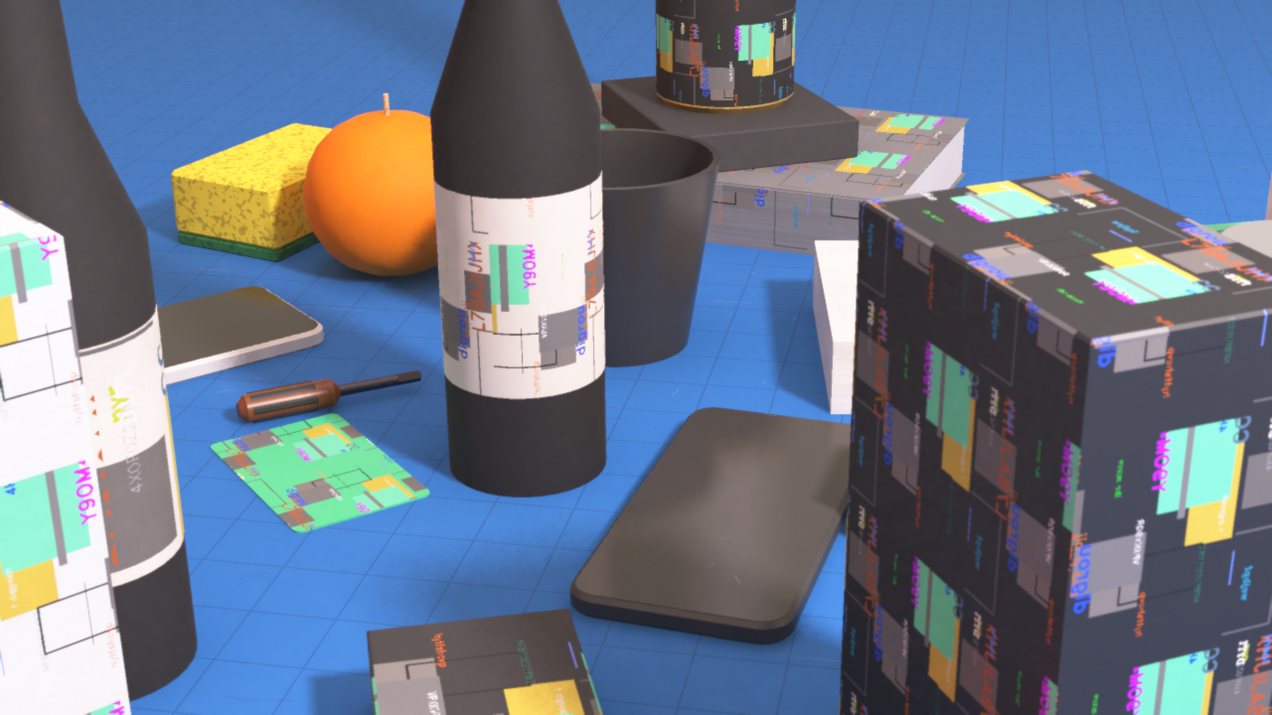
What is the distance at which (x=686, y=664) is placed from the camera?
55.9cm

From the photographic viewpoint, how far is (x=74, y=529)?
43.1cm

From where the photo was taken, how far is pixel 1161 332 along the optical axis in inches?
14.12

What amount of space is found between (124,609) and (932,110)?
2.425 ft

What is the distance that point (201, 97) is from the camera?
1.19m

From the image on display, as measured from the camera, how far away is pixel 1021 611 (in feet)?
1.29

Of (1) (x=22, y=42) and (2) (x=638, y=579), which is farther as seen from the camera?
(2) (x=638, y=579)

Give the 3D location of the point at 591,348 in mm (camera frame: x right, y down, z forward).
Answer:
(-16, -3, 655)

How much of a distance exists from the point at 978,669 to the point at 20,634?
226mm

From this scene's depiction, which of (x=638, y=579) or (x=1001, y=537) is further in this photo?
(x=638, y=579)

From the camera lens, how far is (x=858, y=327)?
1.466ft

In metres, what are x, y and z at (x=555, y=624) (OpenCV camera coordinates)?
(-0.024, 0.079, 0.532)

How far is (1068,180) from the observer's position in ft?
1.47

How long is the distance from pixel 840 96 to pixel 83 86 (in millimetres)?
510

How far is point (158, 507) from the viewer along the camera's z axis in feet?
1.75

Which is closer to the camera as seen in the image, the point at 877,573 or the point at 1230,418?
the point at 1230,418

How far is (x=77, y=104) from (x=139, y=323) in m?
0.06
